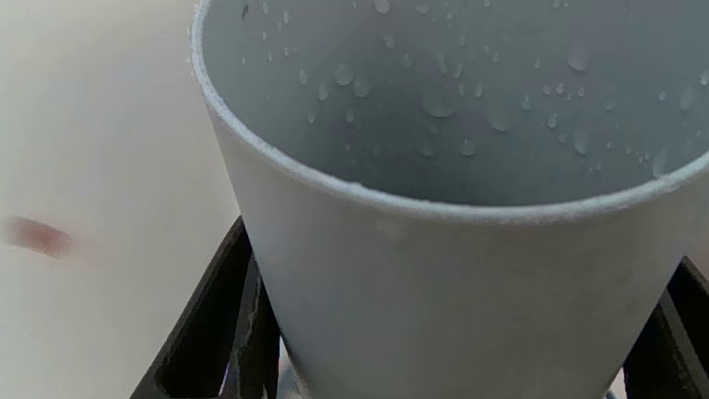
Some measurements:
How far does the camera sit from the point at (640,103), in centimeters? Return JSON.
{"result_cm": 11.0}
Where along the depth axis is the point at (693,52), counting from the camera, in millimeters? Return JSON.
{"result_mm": 97}
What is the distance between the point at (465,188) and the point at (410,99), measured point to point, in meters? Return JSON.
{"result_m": 0.028}
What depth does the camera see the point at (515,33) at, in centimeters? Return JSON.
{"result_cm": 12.8}
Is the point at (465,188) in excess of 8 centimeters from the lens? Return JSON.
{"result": true}
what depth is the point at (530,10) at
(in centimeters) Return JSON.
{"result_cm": 12.4}
